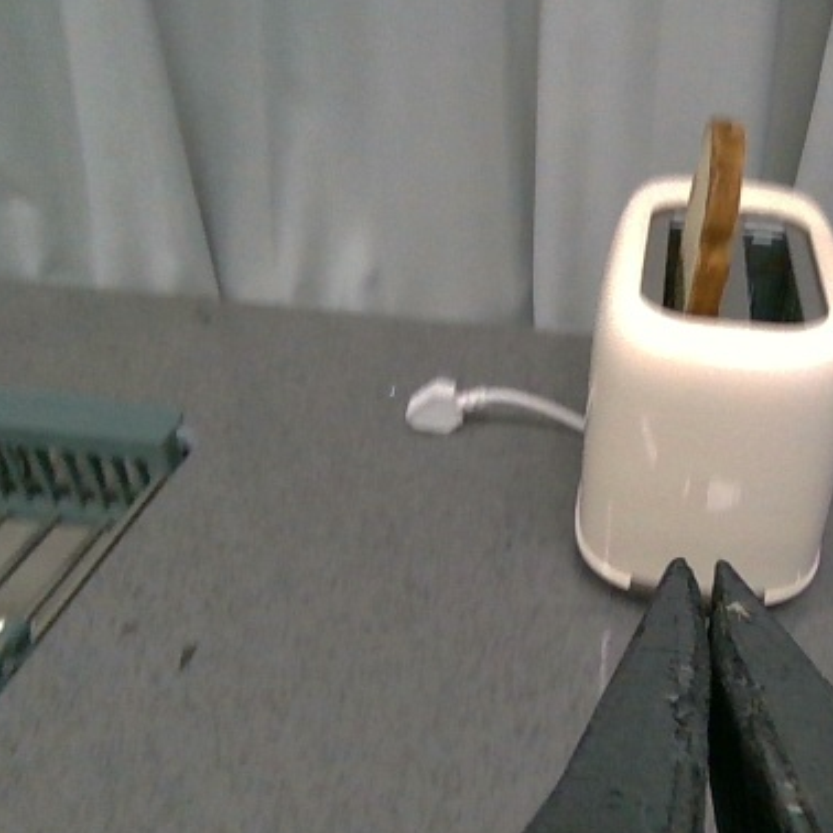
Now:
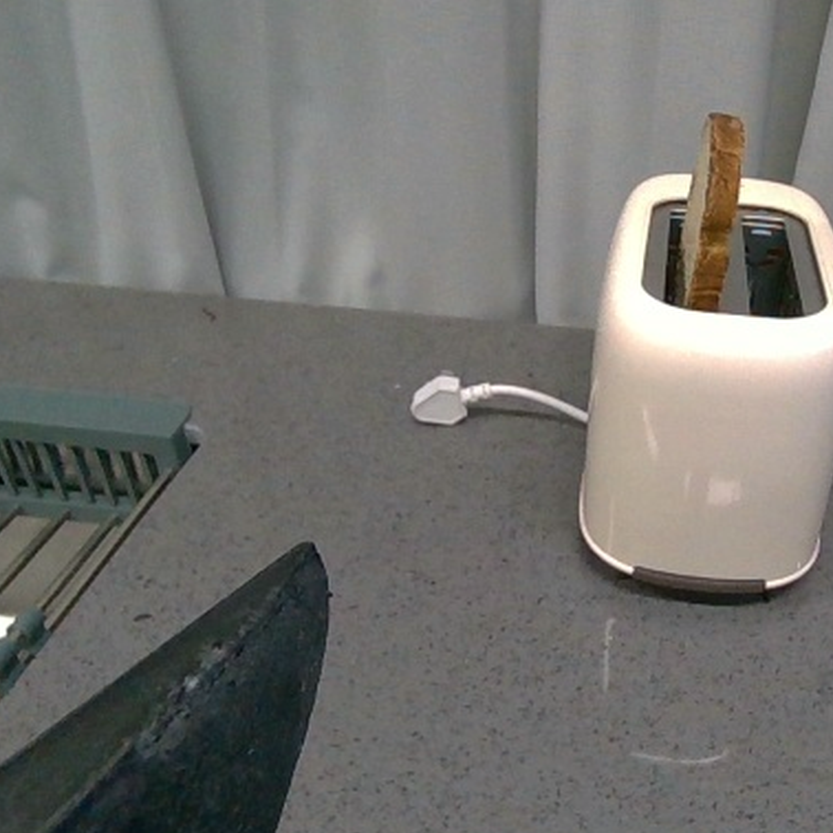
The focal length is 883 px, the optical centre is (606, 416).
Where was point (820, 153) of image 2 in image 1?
[823, 157]
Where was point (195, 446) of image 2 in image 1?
[186, 452]
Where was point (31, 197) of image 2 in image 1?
[24, 197]
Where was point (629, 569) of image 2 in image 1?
[625, 581]
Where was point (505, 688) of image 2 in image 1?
[498, 704]
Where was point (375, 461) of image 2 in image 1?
[369, 468]
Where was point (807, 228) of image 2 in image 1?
[808, 235]
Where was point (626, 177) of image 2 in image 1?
[626, 181]
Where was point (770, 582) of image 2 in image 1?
[768, 596]
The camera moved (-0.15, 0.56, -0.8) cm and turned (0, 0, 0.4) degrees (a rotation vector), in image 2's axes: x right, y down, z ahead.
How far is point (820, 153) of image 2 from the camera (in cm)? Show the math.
Same point in image 1: (823, 157)
Lens distortion: small
Without the rotation = (823, 157) rotated by (0, 0, -0.4) degrees = (821, 155)
Disparity in y = 155 - 153 = 2 px, too small to triangulate
Estimated depth ~ 63.2 cm
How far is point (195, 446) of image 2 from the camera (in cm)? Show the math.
Same point in image 1: (186, 452)
Lens distortion: small
Without the rotation = (186, 452) rotated by (0, 0, -0.4) degrees = (186, 455)
Disparity in x = 186 - 195 = -9 px, too small to triangulate
Estimated depth ~ 60.8 cm
